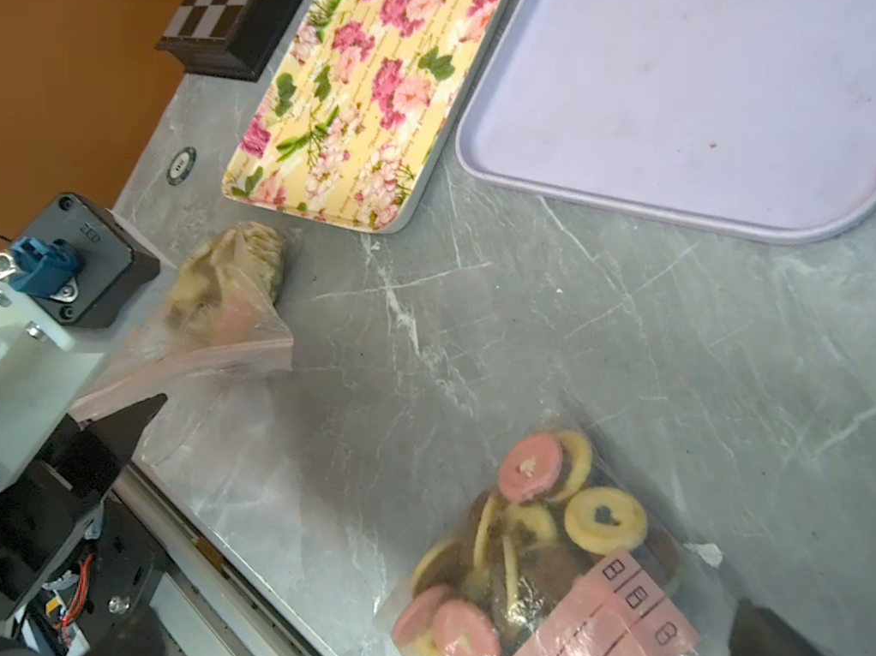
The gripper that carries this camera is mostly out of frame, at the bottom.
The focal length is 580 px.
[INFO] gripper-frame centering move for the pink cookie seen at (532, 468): 0.03 metres to the right and 0.07 metres down
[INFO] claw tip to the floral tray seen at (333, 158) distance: 0.38 metres
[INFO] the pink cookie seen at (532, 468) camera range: 0.24 metres
